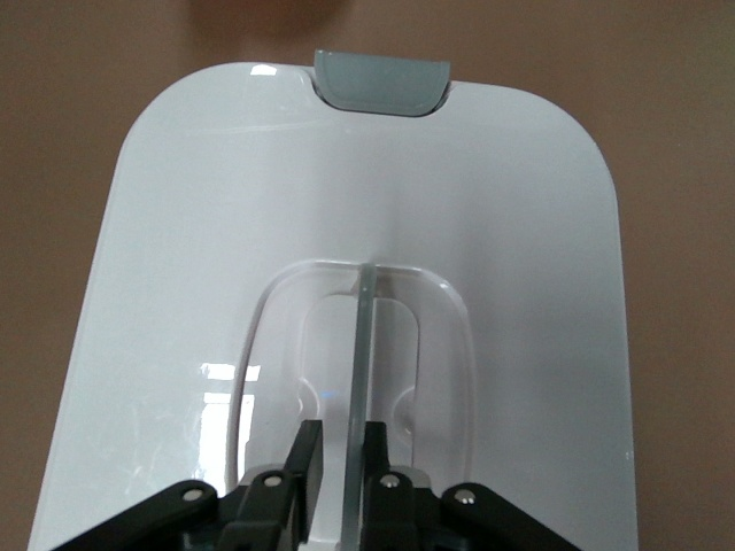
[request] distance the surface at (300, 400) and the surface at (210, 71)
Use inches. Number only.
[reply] 6.2
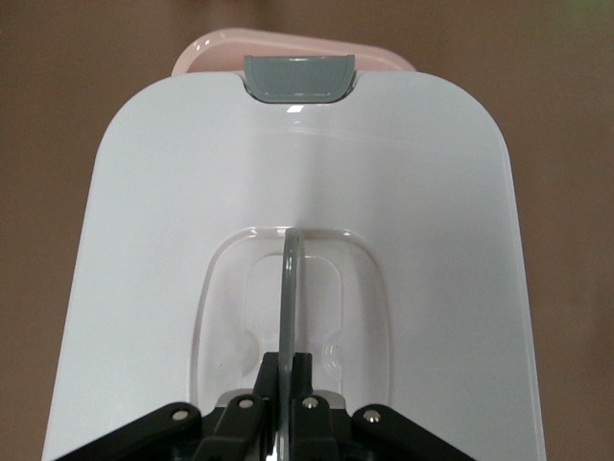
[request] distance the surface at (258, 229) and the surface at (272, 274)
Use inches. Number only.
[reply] 1.1
